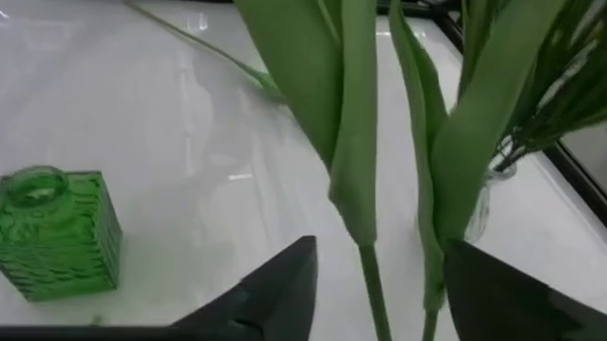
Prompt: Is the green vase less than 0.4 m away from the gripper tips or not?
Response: yes

